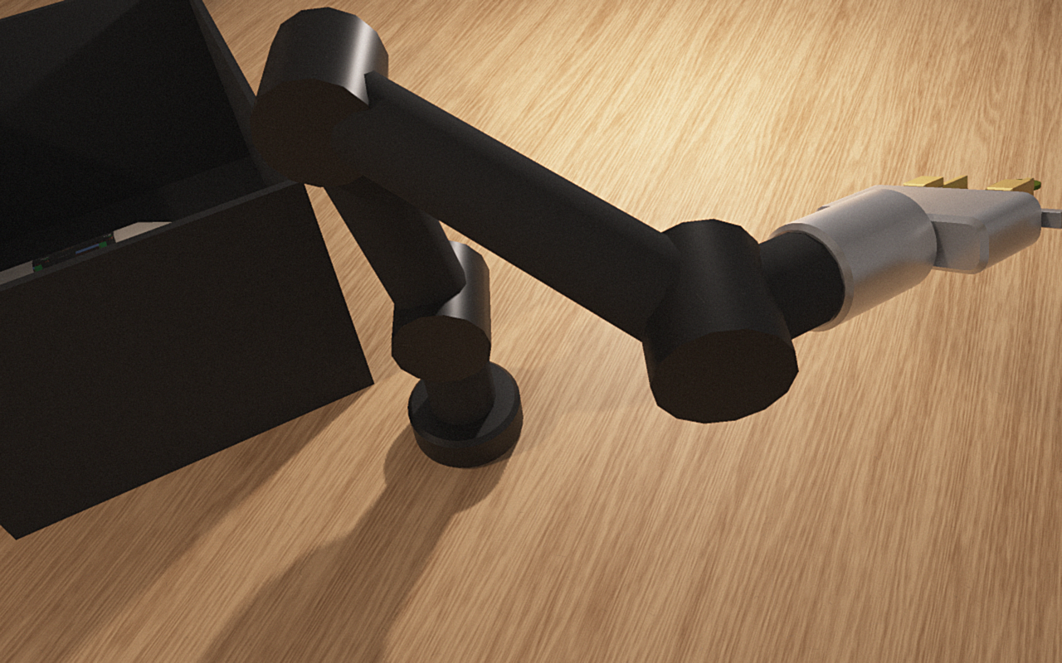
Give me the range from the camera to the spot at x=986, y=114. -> ~93.5 cm
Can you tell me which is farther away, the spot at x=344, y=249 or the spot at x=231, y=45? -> the spot at x=231, y=45
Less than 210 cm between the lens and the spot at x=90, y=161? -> yes
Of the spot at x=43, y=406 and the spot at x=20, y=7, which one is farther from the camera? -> the spot at x=20, y=7
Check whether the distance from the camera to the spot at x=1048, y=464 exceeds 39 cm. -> yes
